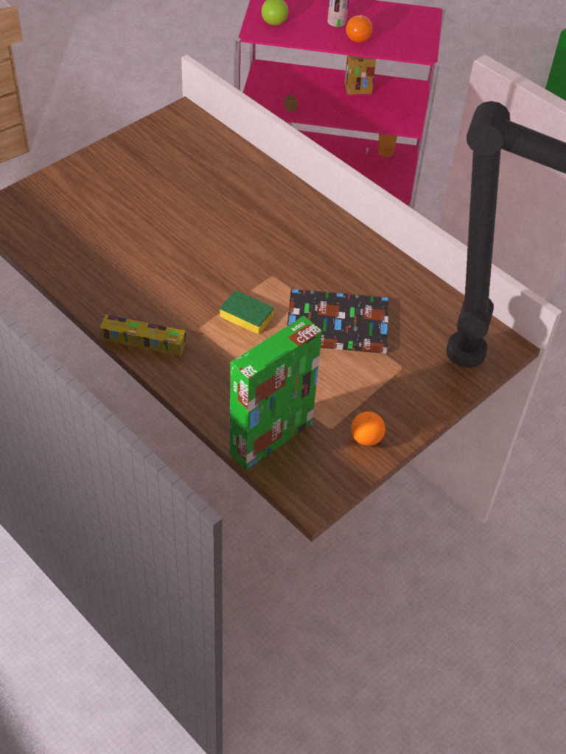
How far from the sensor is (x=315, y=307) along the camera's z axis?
2568 mm

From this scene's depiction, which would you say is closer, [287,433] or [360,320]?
[287,433]

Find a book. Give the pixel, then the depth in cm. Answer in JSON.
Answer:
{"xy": [343, 319], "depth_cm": 254.8}

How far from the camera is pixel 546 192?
343.8cm

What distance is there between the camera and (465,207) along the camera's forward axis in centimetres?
375.7

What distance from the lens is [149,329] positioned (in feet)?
8.118

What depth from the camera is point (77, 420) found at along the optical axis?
6.682 ft

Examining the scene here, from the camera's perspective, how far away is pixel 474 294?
2337mm

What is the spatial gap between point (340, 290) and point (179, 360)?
453 mm

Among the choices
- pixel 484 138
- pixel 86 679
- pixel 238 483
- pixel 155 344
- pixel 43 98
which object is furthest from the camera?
pixel 43 98

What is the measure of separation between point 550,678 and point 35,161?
2.637 meters

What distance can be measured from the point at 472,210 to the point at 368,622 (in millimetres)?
1264

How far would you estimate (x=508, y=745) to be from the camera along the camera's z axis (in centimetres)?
271.7

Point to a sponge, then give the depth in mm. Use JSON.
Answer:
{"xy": [247, 311], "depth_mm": 2534}

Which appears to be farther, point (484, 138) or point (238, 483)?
point (238, 483)

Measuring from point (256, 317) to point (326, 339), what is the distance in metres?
0.174

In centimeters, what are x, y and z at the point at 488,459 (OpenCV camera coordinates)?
(56.7, 22.6, 294.0)

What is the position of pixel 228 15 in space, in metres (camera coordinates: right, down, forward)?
(-0.243, -1.623, 4.785)

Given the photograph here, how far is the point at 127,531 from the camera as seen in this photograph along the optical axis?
2169mm
